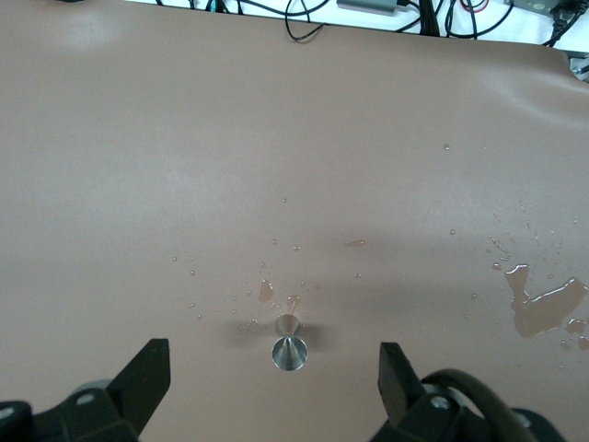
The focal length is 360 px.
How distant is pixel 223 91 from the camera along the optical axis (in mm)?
572

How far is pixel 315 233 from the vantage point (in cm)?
58.7

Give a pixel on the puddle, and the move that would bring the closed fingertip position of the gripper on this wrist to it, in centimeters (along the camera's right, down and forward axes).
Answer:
(543,308), offset (43.6, 8.3, 44.7)

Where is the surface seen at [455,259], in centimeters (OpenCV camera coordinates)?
(26.7, 5.8, 60.0)

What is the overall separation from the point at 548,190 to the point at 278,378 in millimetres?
560

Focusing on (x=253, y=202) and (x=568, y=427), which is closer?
(x=253, y=202)

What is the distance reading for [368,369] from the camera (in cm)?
59.9

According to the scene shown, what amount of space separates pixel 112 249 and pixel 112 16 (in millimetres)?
370

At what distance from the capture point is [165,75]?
0.57m

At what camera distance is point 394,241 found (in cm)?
59.4

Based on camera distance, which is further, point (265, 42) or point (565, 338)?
point (565, 338)

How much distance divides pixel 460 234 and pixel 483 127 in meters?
0.18

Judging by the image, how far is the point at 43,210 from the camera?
0.56 metres

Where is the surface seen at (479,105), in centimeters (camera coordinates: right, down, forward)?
(30.5, -20.0, 59.4)

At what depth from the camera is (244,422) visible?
59.1 cm

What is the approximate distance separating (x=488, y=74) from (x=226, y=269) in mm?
542

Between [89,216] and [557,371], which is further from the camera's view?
[557,371]

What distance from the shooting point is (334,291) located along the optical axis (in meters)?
0.59
